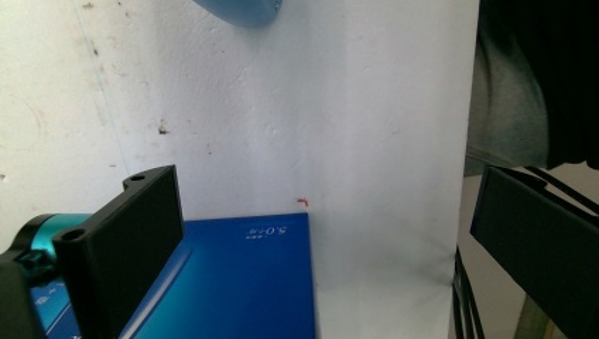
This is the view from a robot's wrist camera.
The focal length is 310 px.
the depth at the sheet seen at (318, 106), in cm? 25
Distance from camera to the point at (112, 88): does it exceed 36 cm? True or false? false
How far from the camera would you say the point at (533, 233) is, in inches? 3
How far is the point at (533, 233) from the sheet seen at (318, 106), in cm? 19
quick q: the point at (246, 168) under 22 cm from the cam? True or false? false
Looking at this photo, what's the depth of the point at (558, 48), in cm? 31
